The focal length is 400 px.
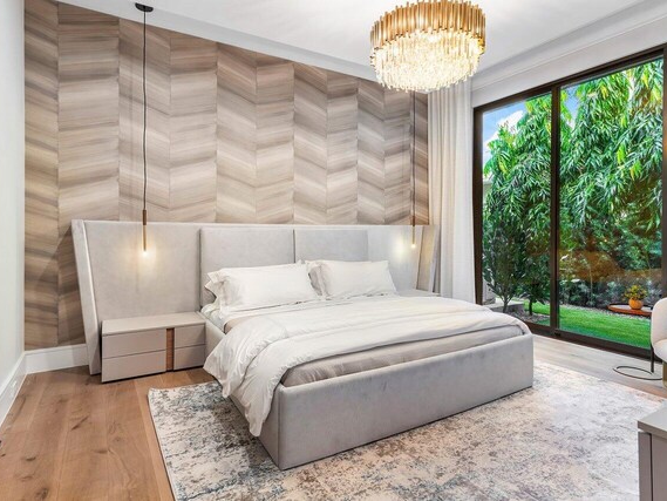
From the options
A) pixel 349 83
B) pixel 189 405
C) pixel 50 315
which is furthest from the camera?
pixel 349 83

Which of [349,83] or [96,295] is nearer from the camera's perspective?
[96,295]

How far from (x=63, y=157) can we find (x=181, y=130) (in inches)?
38.2

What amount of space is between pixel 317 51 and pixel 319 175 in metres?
1.24

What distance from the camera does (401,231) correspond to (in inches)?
189

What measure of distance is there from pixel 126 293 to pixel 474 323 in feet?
9.01

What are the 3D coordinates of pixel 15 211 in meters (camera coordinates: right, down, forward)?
(-2.24, -0.27, 2.76)

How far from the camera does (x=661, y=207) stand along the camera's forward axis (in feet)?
10.9

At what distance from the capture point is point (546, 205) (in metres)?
4.23

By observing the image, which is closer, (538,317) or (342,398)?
(342,398)

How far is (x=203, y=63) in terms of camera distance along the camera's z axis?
12.2 feet

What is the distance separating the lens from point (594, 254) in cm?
385

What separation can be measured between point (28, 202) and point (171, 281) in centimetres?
123

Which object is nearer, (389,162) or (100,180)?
(100,180)

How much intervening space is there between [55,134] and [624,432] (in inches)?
173

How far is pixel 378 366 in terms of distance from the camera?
7.07 feet

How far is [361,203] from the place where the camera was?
4708 mm

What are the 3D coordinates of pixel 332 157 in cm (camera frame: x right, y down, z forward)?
(-2, -104, 449)

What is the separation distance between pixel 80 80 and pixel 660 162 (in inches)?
190

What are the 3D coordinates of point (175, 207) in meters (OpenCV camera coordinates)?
(-1.46, -0.40, 3.63)

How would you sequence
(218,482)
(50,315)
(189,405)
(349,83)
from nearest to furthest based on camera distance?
1. (218,482)
2. (189,405)
3. (50,315)
4. (349,83)

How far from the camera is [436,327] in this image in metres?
2.48

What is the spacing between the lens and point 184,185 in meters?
3.67
